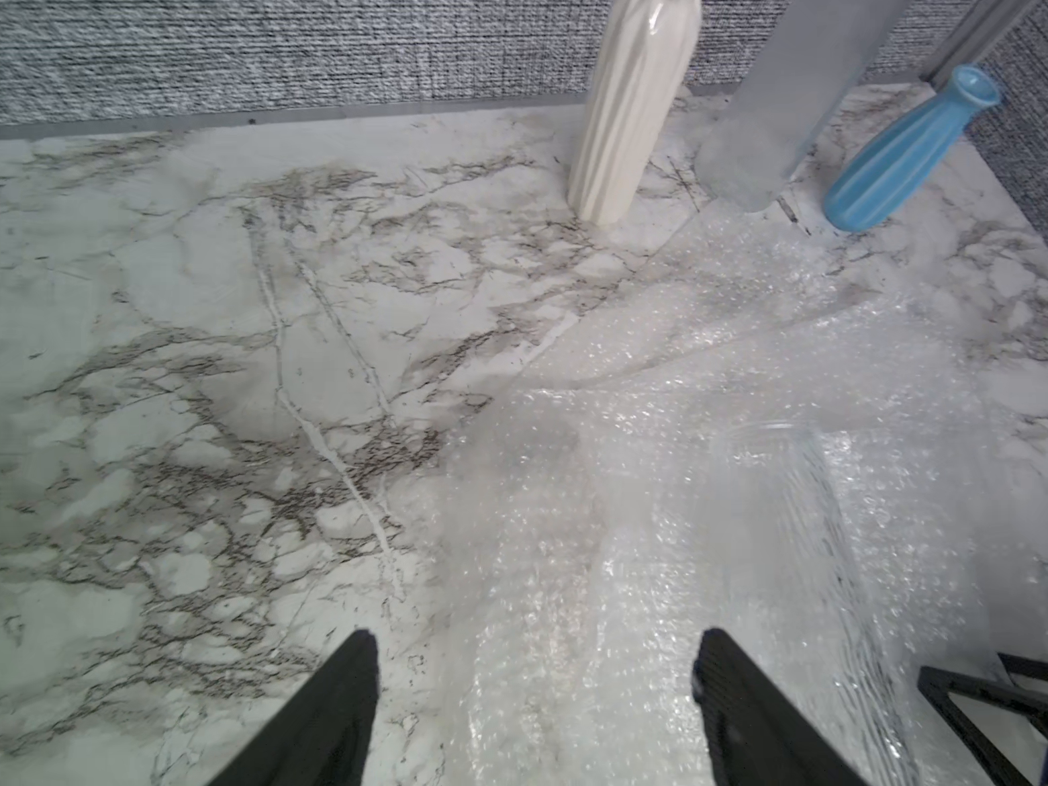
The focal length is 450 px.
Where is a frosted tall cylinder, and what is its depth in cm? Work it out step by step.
Position in the image: (827, 38)
Endpoints: (760, 50), (838, 102)
Apparent size = √((838 − 760)² + (102 − 50)²) = 94 px
True size ≈ 7.1 cm
Depth = focal length × true size ÷ apparent size = 450 × 7.1 ÷ 94 = 34.0 cm
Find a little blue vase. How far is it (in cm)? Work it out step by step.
Position in the image: (881, 178)
Endpoints: (888, 127), (931, 170)
Apparent size = √((931 − 888)² + (170 − 127)²) = 61 px
True size ≈ 4.8 cm
Depth = focal length × true size ÷ apparent size = 450 × 4.8 ÷ 61 = 35.4 cm
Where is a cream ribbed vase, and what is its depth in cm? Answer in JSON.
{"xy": [648, 44], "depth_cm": 26.9}
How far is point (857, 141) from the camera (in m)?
0.48
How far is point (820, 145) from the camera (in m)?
0.47
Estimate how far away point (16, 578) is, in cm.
24.6
